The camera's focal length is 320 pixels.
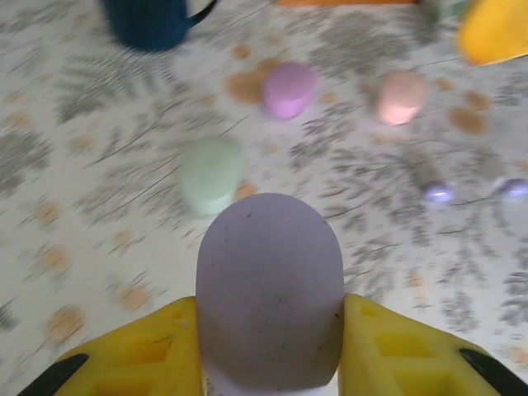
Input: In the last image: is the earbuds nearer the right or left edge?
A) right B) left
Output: A
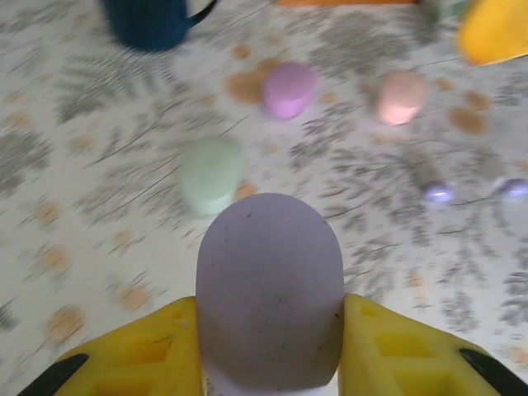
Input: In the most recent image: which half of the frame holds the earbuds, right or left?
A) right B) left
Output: A
